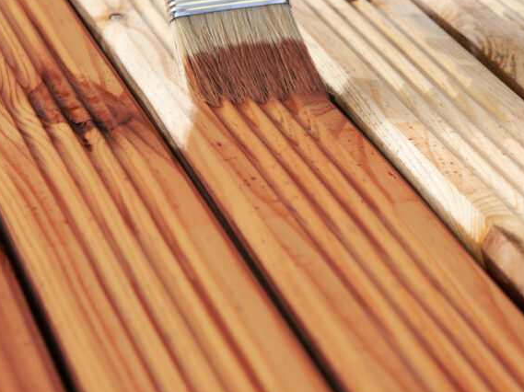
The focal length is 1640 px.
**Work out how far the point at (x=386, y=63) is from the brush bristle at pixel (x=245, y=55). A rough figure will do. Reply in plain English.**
Just about 68 millimeters.

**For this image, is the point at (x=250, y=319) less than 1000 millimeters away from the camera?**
Yep.

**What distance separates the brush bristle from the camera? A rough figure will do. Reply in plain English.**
It's 710 millimeters away.

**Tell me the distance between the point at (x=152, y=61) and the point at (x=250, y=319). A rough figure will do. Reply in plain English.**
175 millimeters or so.

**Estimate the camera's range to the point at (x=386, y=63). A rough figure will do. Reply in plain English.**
Close to 738 millimeters.

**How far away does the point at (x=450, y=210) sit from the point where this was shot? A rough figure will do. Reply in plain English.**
The camera is 637 millimeters from the point at (x=450, y=210).

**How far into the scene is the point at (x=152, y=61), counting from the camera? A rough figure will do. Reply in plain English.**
Depth: 721 millimeters.

